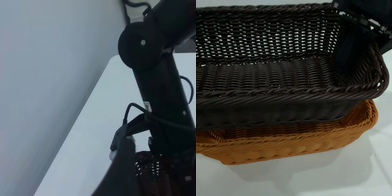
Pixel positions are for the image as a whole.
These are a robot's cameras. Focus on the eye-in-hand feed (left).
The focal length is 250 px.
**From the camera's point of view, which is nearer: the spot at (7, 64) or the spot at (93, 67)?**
Closer: the spot at (7, 64)

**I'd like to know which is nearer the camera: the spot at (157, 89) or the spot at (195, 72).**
The spot at (157, 89) sits closer.

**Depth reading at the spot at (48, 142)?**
Around 76.6 centimetres.

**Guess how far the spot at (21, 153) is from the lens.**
It's roughly 67.7 centimetres from the lens.

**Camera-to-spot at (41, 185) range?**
Maybe 65.1 centimetres.

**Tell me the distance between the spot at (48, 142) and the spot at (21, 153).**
It comes to 10.5 centimetres.

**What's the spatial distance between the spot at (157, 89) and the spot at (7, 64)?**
About 43.0 centimetres apart.

